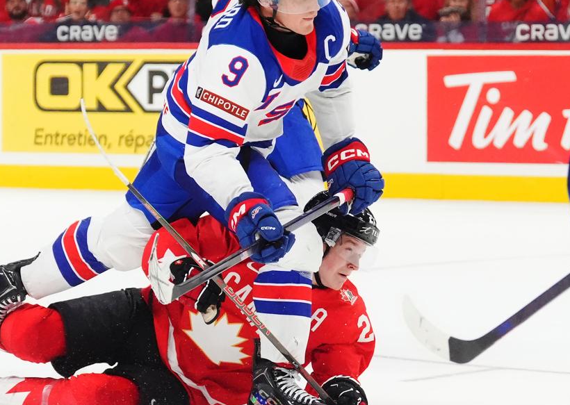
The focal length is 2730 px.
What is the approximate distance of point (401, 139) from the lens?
572 inches

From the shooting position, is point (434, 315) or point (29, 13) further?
point (29, 13)

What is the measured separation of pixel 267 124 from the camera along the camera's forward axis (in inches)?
239

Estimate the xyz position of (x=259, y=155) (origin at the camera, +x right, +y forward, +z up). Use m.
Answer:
(-0.06, 6.18, 0.11)

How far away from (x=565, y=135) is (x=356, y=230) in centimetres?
801

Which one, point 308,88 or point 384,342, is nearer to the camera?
point 308,88

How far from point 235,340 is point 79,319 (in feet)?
1.14

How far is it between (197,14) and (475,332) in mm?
7396

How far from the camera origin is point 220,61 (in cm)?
557

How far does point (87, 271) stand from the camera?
20.4 ft

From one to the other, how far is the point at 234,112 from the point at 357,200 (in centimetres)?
62

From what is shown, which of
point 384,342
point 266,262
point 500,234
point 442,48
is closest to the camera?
point 266,262

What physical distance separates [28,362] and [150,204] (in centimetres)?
97

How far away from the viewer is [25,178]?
15.9 meters

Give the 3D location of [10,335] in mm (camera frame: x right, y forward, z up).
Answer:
(-587, 5872, -286)

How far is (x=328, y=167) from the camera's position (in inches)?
247

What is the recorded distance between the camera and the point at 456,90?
14.3 metres

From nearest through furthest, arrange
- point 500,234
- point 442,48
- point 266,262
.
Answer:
point 266,262, point 500,234, point 442,48

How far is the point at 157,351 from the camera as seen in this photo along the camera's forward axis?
5.84 m

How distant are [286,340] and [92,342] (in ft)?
1.63

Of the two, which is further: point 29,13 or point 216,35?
point 29,13

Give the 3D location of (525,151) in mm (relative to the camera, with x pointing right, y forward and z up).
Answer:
(1232, 13994, 260)

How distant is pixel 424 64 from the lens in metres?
14.4
